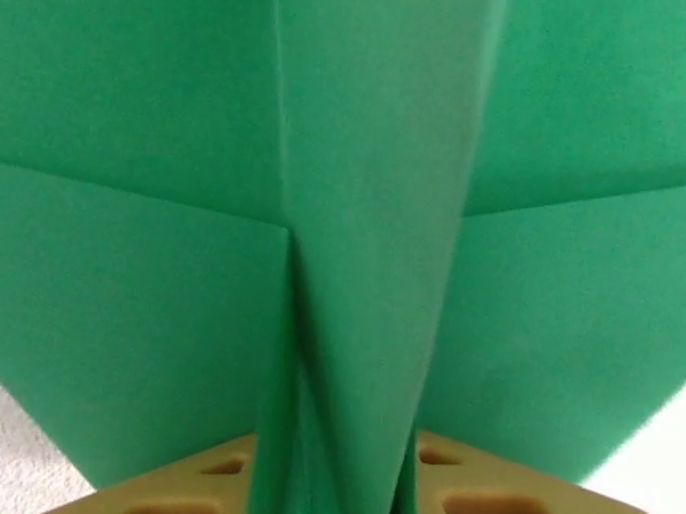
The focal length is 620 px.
point (x=381, y=142) camera depth: 79 mm
point (x=46, y=166) camera depth: 81 mm
point (x=66, y=465) camera depth: 99 mm
